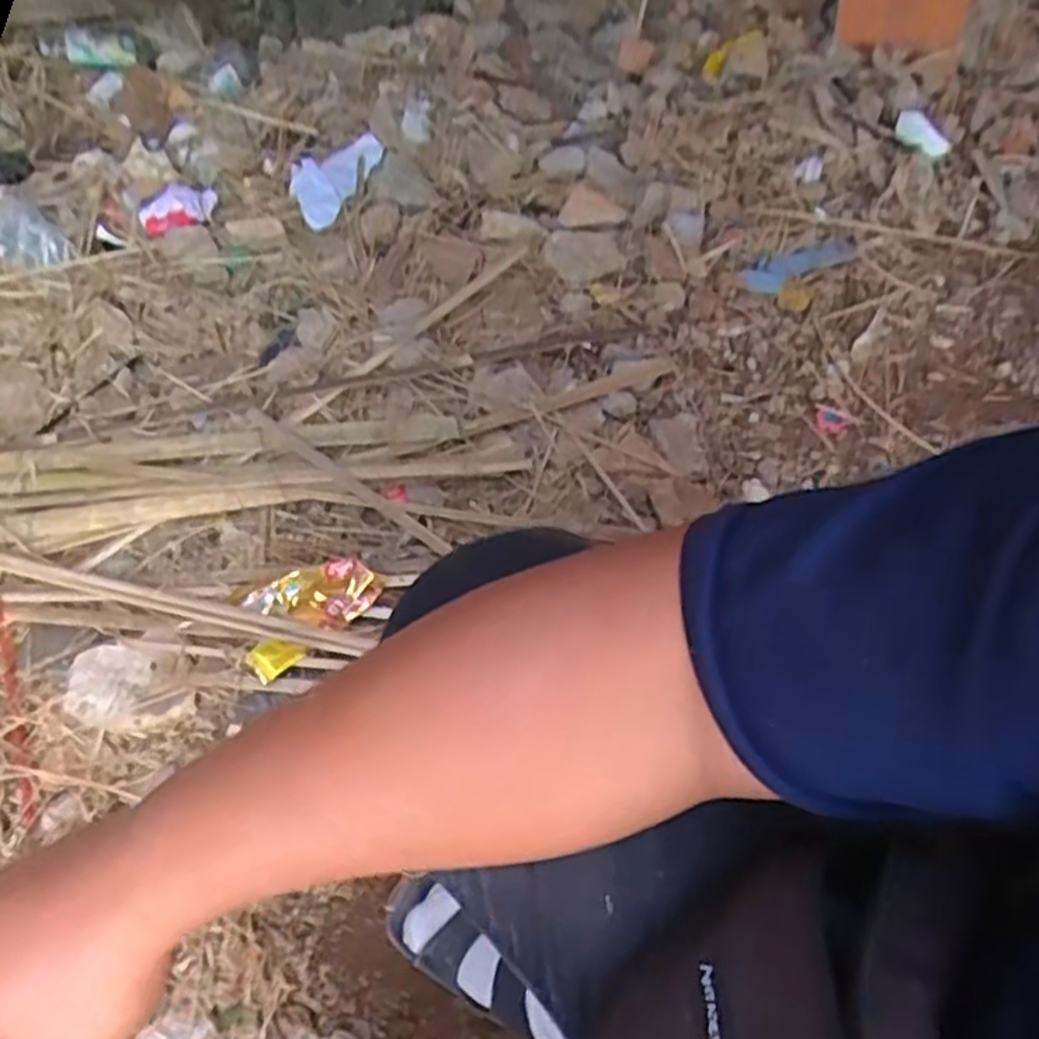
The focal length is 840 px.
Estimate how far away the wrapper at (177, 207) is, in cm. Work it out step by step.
Edge pixels: (138, 217), (217, 196)
Physical span ≈ 11.0 cm
Span in pixels = √((217 - 138)² + (217 - 196)²) = 82 px
Distance = focal length × physical span / span in pixels = 840 × 11.0 / 82 = 112.7 cm
